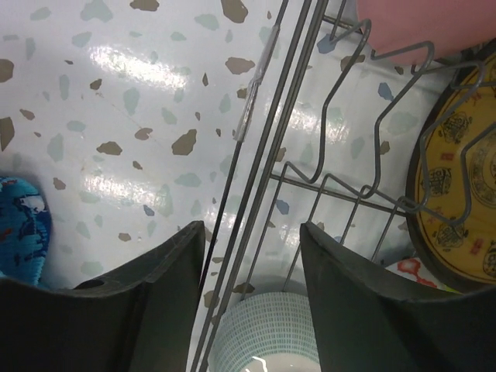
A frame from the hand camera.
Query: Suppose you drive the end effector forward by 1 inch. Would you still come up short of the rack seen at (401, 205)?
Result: Yes.
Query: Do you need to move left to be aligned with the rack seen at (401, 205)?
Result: No.
